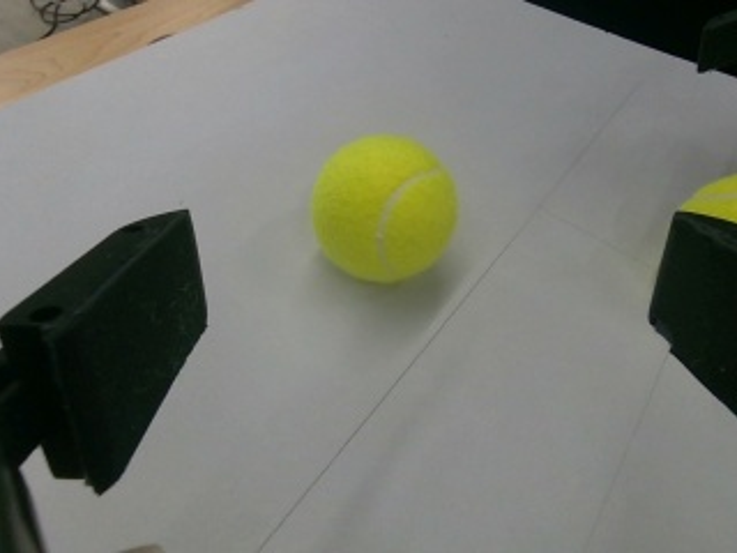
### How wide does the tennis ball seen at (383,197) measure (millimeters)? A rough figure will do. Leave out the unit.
61

